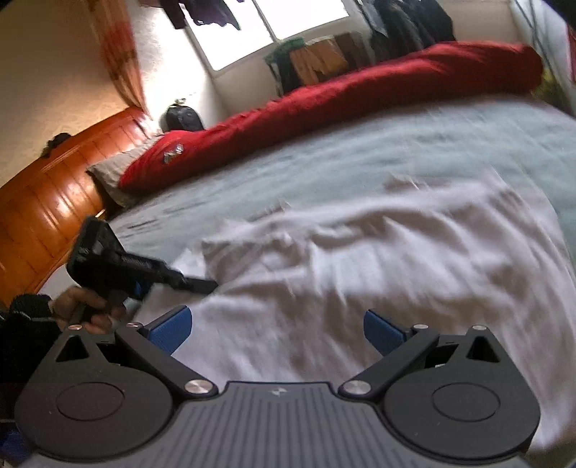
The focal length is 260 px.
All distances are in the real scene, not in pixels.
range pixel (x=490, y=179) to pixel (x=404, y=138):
264 mm
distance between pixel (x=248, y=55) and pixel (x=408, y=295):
2714 mm
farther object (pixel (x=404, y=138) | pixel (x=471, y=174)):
pixel (x=404, y=138)
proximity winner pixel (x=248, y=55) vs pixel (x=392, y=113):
pixel (x=392, y=113)
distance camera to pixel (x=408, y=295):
164 mm
